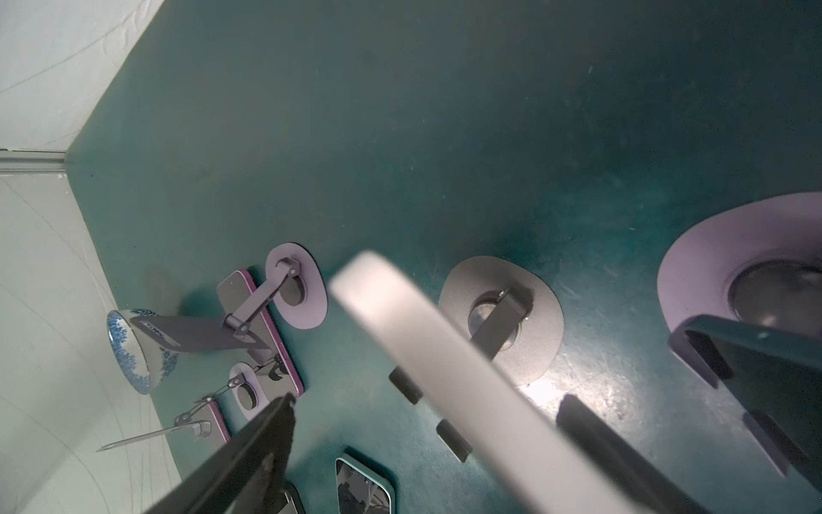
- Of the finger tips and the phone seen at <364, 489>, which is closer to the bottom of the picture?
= the phone seen at <364, 489>
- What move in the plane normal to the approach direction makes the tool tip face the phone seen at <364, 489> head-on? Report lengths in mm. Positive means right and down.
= (-61, +253)
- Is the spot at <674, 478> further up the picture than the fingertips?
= no
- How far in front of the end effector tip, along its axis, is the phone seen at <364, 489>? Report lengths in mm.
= 101
